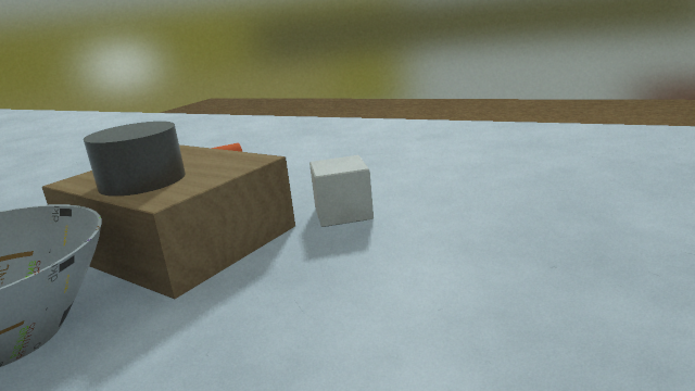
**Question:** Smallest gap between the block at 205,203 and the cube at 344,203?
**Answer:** 15 millimeters.

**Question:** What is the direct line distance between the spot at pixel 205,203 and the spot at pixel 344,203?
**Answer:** 86 millimeters.

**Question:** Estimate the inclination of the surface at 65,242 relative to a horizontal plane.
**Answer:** 58°.

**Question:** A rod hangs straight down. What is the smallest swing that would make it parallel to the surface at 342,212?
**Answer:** 0°.

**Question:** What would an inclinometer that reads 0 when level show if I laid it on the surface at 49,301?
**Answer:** 58°.

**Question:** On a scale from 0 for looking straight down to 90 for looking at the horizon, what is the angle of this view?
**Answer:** 69°.

